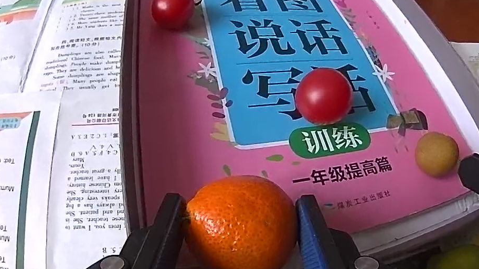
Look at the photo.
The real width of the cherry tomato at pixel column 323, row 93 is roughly 3.2 centimeters.
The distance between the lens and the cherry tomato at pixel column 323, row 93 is 16.6 centimeters.
